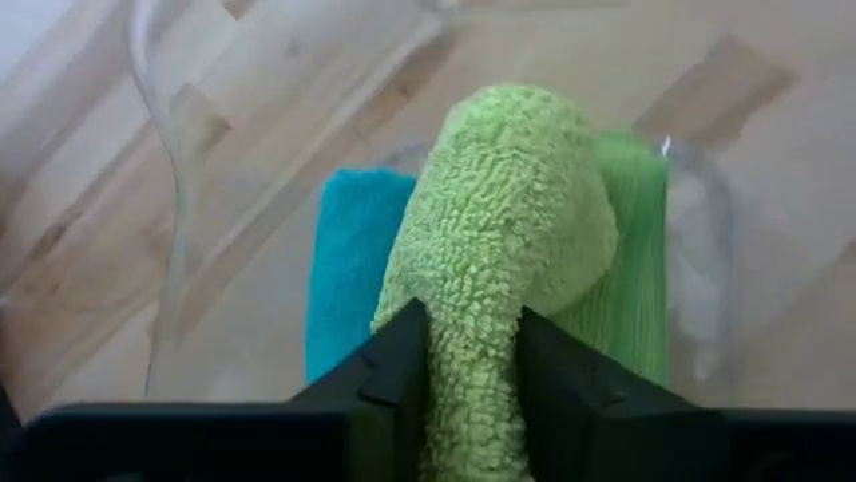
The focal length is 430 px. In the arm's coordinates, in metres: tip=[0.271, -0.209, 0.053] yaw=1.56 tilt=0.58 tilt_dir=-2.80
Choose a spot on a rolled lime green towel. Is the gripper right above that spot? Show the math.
Rolled lime green towel: at (502, 226)
Spot straight below the gripper: (471, 320)
Gap right in the image ≈ 0.010 m
Gap up in the image ≈ 0.019 m
Image right, in the arm's axes = (cos(yaw), sin(yaw)) = (cos(1.56), sin(1.56)) = (0.011, 1.000)
Image up, in the arm's axes = (-sin(yaw), cos(yaw)) = (-1.000, 0.011)
Move = gap right × image right + gap up × image up = 0.010 × (0.011, 1.000) + 0.019 × (-1.000, 0.011) = (-0.019, 0.010) m
Target = tip + move = (0.271, -0.209) + (-0.019, 0.010) = (0.252, -0.199) m
Length of the move = √((-0.019)² + 0.010²) = 0.021 m
Lined up (within 0.02 m)? 0.021 ≥ 0.02, so no
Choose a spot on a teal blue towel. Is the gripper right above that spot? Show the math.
Teal blue towel: at (349, 261)
Spot straight below the gripper: (471, 320)
Gap right in the image ≈ -0.038 m
Gap up in the image ≈ 0.019 m
Image right, in the arm's axes = (cos(yaw), sin(yaw)) = (cos(1.56), sin(1.56)) = (0.011, 1.000)
Image up, in the arm's axes = (-sin(yaw), cos(yaw)) = (-1.000, 0.011)
Move = gap right × image right + gap up × image up = -0.038 × (0.011, 1.000) + 0.019 × (-1.000, 0.011) = (-0.019, -0.038) m
Target = tip + move = (0.271, -0.209) + (-0.019, -0.038) = (0.252, -0.247) m
Length of the move = √((-0.019)² + (-0.038)²) = 0.042 m
Lined up (within 0.02 m)? 0.042 ≥ 0.02, so no
